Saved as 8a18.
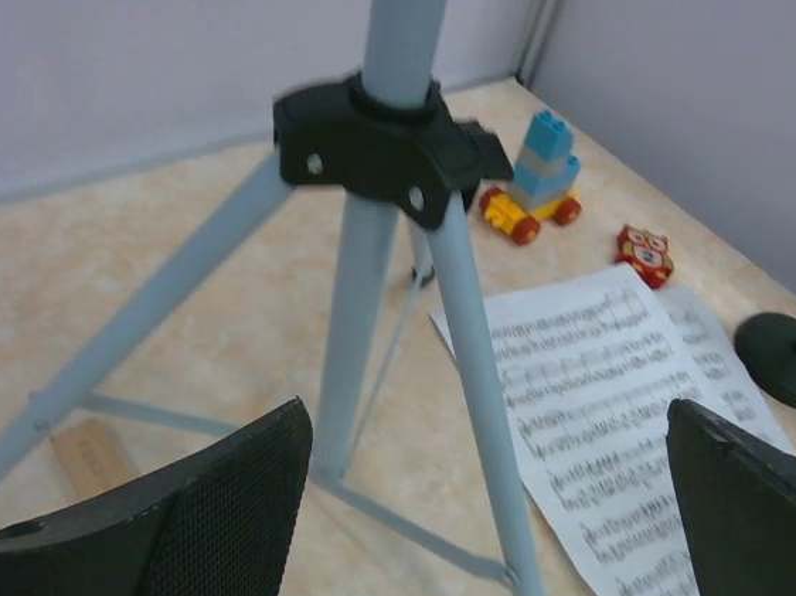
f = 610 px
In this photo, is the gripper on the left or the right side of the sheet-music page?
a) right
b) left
b)
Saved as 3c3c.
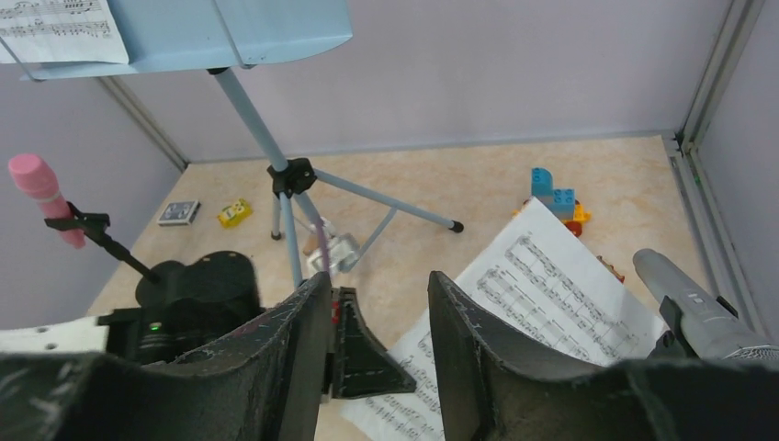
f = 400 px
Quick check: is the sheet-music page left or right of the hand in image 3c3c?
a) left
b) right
a)
